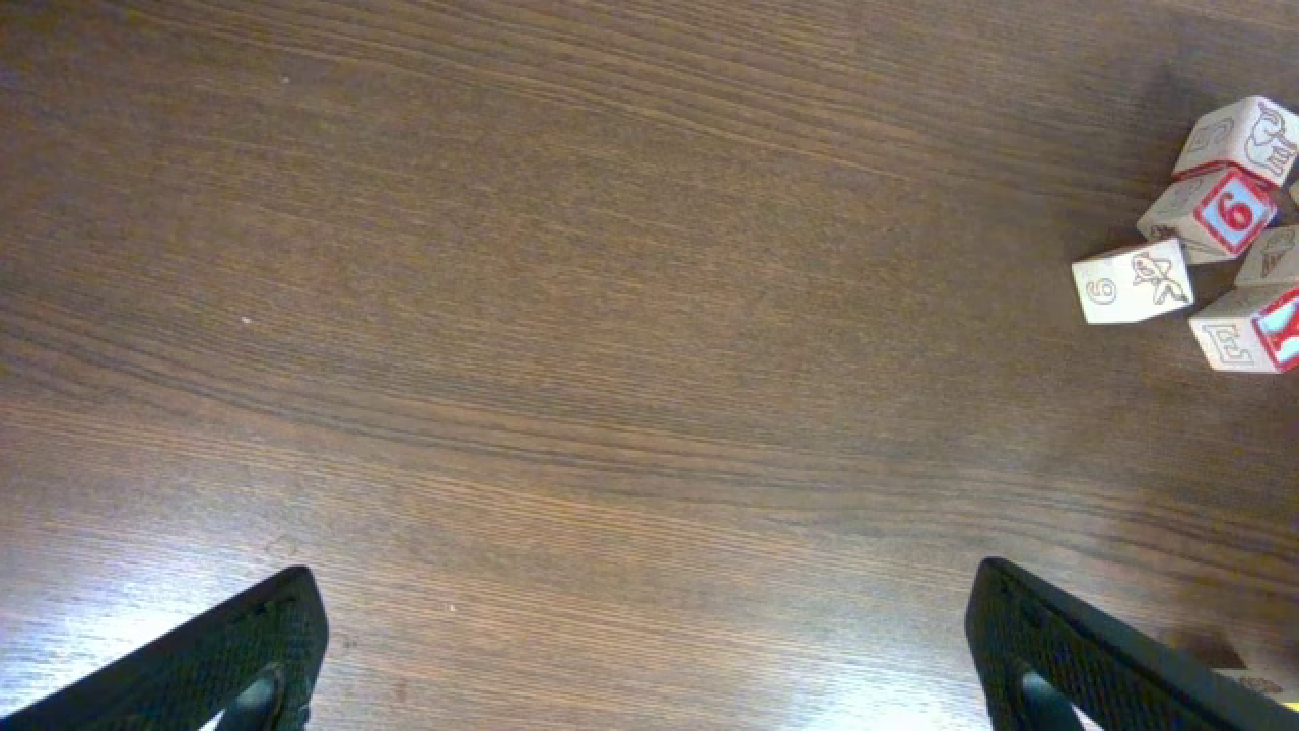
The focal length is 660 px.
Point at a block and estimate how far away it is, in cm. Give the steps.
Position in the image: (1133, 283)
Edge pixels: (1124, 247), (1142, 318)
Size in pixels = √((1142 − 1124)² + (318 − 247)²) = 73 px
Actual size ≈ 3.2 cm
Depth = focal length × actual size ÷ size in pixels = 660 × 3.2 ÷ 73 = 28.9 cm
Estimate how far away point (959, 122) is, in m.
0.314
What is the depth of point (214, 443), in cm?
29.4
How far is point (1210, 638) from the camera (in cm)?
32.5
